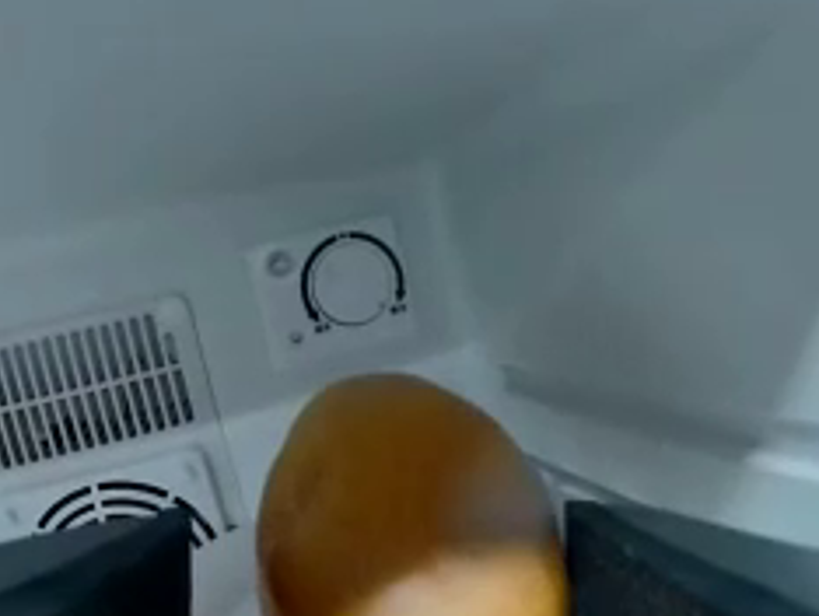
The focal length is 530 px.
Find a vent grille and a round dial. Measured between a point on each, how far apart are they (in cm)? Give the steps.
Vent grille: pixel (106, 383), depth ≈ 19.2 cm
Round dial: pixel (355, 281), depth ≈ 22.8 cm
Offset in the image plane ≈ 10.5 cm
Depth offset = 22.8 − 19.2 = 3.6 cm
Distance = √(offset in the image plane² + depth offset²) = √(10.5² + 3.6²) = 11.1 cm
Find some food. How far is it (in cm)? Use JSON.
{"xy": [407, 551], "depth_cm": 6.9}
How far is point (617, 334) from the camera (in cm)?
15.2
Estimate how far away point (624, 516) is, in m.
0.075
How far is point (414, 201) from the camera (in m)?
0.238
